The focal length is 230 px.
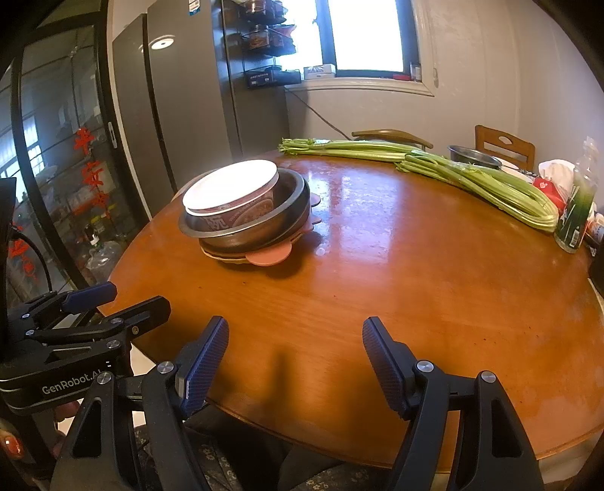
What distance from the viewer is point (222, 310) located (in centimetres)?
21.4

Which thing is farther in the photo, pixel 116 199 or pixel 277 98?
pixel 116 199

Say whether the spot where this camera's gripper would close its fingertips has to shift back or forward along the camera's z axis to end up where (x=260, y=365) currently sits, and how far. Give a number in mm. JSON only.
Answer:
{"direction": "forward", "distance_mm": 38}

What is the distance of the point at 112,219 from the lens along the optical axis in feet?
4.297

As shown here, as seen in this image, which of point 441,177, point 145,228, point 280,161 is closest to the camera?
point 145,228

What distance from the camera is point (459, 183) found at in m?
0.398

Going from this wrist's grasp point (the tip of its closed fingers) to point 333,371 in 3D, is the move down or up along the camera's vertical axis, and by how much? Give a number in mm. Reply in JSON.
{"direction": "down", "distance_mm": 49}

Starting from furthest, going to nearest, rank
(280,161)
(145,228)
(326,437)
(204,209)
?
(280,161)
(145,228)
(204,209)
(326,437)

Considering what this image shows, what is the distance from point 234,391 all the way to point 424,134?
1.515m

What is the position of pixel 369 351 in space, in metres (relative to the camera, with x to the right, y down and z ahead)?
(0.035, 0.047, 0.106)

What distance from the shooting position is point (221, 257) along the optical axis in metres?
0.231

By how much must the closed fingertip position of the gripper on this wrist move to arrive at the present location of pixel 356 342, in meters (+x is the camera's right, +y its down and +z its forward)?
(0.046, 0.032, 0.047)

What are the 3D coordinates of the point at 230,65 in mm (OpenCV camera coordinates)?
(-296, -839, 722)

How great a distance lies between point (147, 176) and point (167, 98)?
593 millimetres

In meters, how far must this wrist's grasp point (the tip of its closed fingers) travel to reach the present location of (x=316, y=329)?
0.067

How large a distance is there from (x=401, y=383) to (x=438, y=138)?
1509mm

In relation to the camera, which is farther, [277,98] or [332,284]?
[277,98]

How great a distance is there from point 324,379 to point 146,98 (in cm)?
147.0

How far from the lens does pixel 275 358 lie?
0.564 feet

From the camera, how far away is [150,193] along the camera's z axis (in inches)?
52.02

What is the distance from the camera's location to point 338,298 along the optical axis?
0.215 m

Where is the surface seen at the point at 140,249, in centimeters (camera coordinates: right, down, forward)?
(-25.8, -1.3, 31.8)

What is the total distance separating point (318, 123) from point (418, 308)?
1.444 metres

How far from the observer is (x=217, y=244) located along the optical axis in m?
0.214

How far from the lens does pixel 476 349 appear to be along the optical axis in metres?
0.147

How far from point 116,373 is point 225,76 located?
1.075 m
